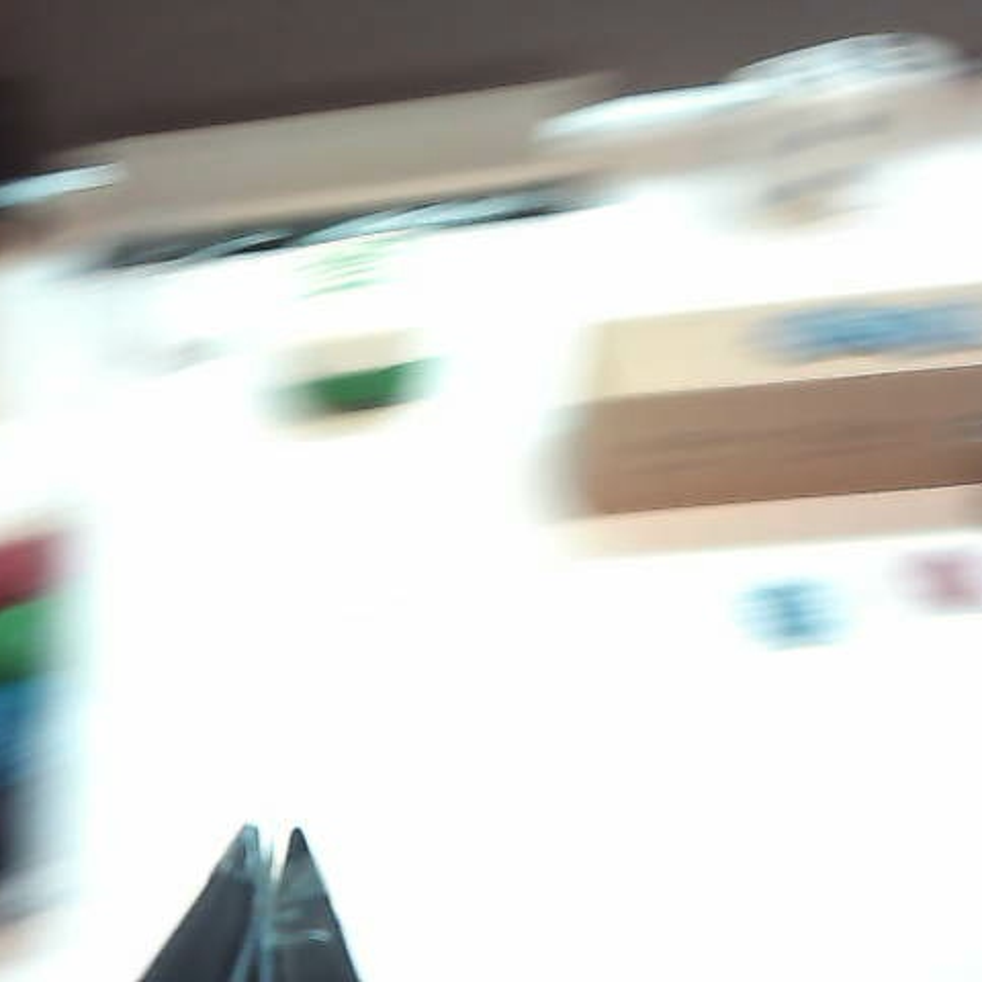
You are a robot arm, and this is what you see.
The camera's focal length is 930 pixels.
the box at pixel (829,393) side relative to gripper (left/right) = right
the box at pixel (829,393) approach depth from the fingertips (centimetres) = 30.5
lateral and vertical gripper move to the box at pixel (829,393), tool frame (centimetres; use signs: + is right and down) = (20.6, 7.6)
